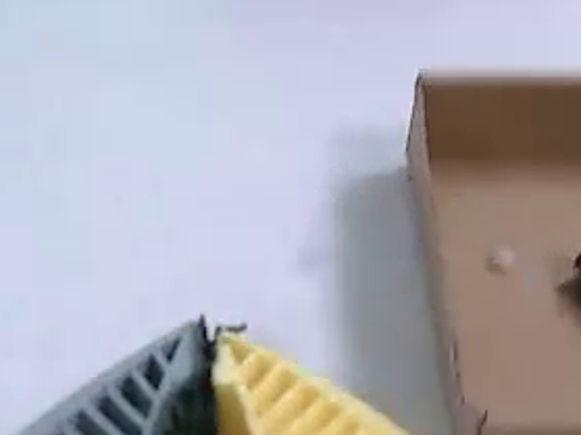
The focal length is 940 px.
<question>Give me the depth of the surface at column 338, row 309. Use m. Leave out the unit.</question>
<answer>0.353</answer>
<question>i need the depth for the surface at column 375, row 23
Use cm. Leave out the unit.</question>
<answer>51.5</answer>
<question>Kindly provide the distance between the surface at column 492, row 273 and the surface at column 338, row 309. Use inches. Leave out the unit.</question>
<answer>2.5</answer>
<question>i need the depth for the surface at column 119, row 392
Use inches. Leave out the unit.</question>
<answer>4.4</answer>
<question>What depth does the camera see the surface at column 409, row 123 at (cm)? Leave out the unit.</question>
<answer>44.8</answer>
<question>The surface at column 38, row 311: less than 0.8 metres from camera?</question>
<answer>yes</answer>
